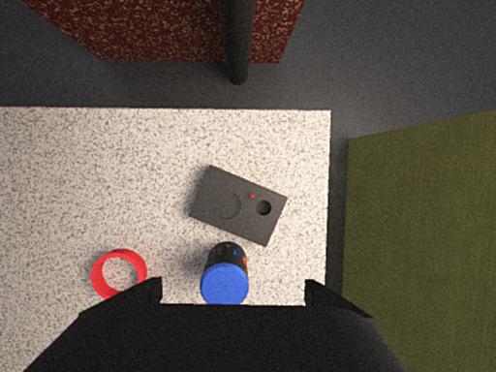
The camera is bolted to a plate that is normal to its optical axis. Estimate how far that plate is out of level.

6°

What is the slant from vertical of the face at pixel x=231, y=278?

90°

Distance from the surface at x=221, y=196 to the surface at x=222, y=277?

5 in

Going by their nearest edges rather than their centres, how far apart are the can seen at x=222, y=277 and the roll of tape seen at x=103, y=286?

5 in

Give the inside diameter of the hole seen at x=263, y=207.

1 in

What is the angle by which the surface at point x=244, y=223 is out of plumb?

90°

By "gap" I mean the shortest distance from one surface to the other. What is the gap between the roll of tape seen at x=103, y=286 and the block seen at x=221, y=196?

5 in

